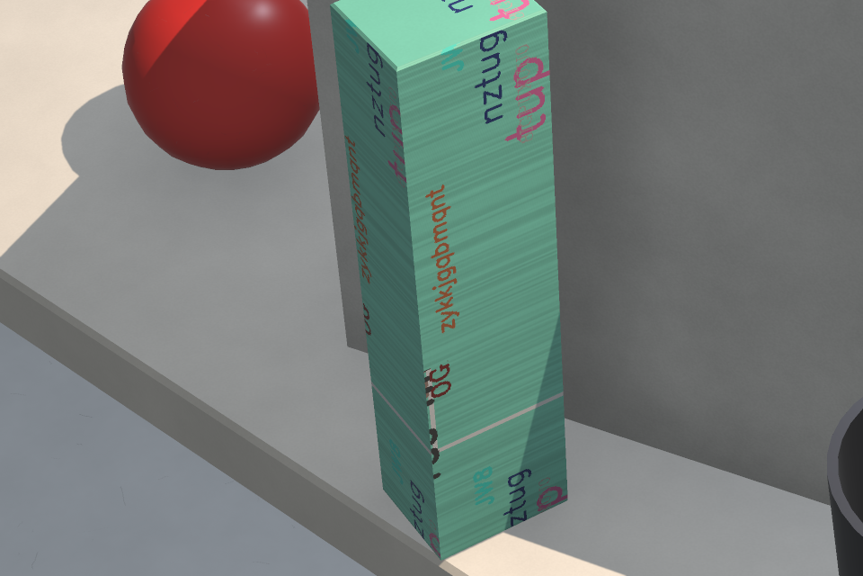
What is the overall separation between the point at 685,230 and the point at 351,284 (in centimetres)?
14.0

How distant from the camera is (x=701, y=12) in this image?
73.3cm

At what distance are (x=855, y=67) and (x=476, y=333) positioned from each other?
13.9 centimetres

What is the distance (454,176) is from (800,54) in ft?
0.34

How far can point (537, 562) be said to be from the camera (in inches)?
32.43

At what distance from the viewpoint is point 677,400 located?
0.84 metres

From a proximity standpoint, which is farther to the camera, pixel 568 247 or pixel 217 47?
pixel 217 47

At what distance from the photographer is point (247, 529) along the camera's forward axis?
2.00 m

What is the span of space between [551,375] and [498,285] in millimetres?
48

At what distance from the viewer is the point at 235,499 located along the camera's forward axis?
202.1 centimetres

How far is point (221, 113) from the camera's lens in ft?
3.08

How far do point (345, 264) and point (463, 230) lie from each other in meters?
0.14

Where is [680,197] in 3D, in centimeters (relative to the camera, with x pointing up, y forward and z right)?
(2.7, 78.2, 7.5)

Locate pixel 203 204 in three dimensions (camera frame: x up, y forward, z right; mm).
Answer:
(31, 968, -84)

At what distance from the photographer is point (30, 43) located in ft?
3.45

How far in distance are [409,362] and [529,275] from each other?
0.147 ft

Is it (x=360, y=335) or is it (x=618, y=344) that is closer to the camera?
(x=618, y=344)

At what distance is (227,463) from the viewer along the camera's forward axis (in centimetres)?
89.6

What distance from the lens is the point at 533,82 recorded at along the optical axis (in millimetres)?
727

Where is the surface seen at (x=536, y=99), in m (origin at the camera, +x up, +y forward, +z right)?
(0.053, 0.732, 0.029)
